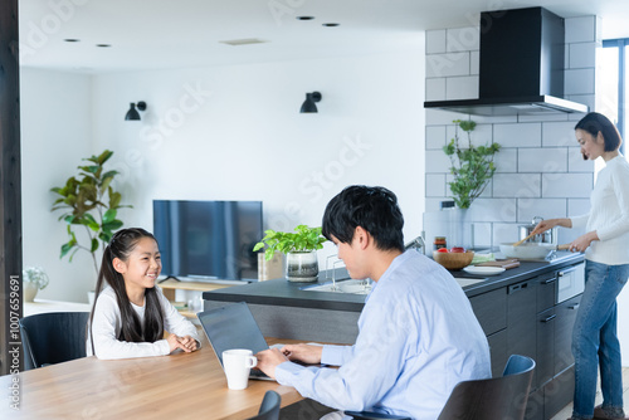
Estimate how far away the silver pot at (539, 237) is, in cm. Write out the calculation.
Edge pixels: (519, 230), (557, 230)
True size ~ 20.6 cm
Size in pixels = 557 - 519 = 38 px
Focal length ~ 810 px
Depth = focal length * true size / size in pixels = 810 * 20.6 / 38 = 439.1 cm
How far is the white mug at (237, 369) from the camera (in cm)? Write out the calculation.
Edge pixels: (239, 349), (239, 390)
True size ~ 10.4 cm
Size in pixels = 390 - 349 = 41 px
Depth = focal length * true size / size in pixels = 810 * 10.4 / 41 = 205.5 cm
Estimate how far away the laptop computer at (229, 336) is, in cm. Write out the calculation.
Edge pixels: (225, 305), (263, 380)
True size ~ 23.5 cm
Size in pixels = sqrt((263 - 225)**2 + (380 - 305)**2) = 84 px
Depth = focal length * true size / size in pixels = 810 * 23.5 / 84 = 226.6 cm
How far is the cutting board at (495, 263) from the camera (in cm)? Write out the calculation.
Edge pixels: (474, 265), (519, 261)
True size ~ 21.8 cm
Size in pixels = sqrt((519 - 474)**2 + (265 - 261)**2) = 45 px
Depth = focal length * true size / size in pixels = 810 * 21.8 / 45 = 392.4 cm
